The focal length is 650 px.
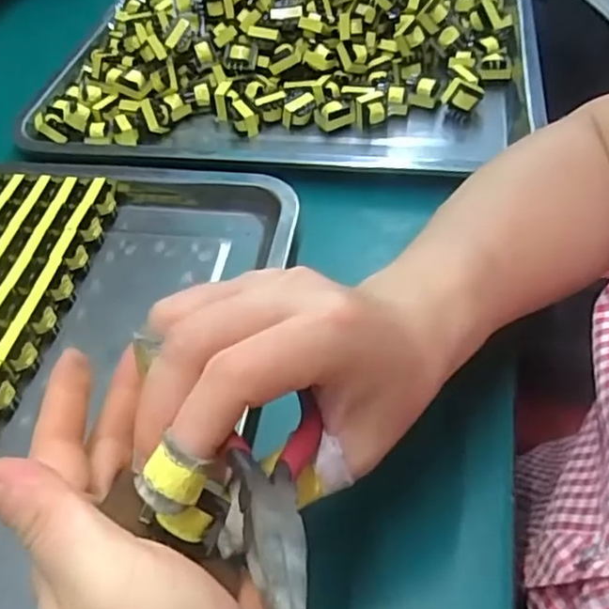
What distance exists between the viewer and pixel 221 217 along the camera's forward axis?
420 millimetres

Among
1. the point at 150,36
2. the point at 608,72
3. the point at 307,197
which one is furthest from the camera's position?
the point at 608,72

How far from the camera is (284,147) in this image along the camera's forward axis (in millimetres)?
468

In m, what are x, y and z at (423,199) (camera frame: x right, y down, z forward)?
(0.075, -0.068, 0.414)

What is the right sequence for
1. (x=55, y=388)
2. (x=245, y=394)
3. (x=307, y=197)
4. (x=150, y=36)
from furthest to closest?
(x=150, y=36), (x=307, y=197), (x=55, y=388), (x=245, y=394)

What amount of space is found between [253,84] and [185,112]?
0.058 metres

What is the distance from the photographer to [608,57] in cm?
101.2

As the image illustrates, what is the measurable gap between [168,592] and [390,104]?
0.386 metres

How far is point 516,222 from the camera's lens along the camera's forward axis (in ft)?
0.993

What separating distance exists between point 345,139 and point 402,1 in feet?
0.443

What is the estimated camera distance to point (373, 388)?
0.712ft

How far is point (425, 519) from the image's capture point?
0.307 m

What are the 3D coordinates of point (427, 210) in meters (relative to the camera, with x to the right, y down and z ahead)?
(0.077, -0.060, 0.412)

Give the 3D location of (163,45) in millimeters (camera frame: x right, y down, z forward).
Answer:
(-110, -201, 475)

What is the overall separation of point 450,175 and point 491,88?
115 millimetres

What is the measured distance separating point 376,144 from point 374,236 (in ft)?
0.306

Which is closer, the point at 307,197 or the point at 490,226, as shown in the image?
the point at 490,226

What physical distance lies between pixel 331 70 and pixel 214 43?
9.6cm

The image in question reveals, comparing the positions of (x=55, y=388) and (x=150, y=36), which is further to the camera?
(x=150, y=36)

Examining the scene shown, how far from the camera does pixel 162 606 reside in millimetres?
165

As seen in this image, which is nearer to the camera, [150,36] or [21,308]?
[21,308]

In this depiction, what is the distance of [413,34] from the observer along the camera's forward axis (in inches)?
19.08

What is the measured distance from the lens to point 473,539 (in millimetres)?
301
